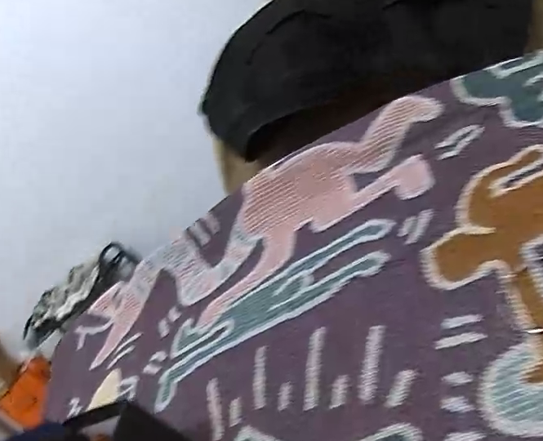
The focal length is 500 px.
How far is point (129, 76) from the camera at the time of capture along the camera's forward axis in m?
1.709

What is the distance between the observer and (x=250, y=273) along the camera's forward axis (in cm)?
44.5

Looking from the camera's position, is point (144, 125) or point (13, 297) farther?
point (13, 297)

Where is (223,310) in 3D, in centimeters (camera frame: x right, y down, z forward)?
(-4.2, 7.5, 42.9)

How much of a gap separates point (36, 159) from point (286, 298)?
5.934ft

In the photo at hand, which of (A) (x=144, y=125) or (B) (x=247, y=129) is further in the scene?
(A) (x=144, y=125)

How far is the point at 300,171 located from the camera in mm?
472

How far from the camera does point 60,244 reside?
2062 mm

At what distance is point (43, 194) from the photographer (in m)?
1.944

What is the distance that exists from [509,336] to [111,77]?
1.751m

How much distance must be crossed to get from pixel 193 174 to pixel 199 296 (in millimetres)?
1453

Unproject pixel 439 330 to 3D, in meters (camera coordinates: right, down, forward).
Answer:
(0.091, 0.059, 0.256)

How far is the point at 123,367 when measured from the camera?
0.489 m

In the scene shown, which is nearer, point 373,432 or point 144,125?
point 373,432

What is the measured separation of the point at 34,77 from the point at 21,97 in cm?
9.5

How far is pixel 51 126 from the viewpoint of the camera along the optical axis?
70.82 inches

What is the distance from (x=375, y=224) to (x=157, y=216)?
170.4cm

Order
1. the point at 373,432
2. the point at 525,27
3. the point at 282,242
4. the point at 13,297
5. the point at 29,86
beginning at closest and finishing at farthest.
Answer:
the point at 373,432 → the point at 282,242 → the point at 525,27 → the point at 29,86 → the point at 13,297

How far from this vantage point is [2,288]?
2190 millimetres

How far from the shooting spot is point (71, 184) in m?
1.919

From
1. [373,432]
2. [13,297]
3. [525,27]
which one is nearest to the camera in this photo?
[373,432]

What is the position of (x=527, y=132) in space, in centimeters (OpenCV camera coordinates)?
(18.7, -7.4, 34.5)

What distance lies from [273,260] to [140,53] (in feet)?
4.804
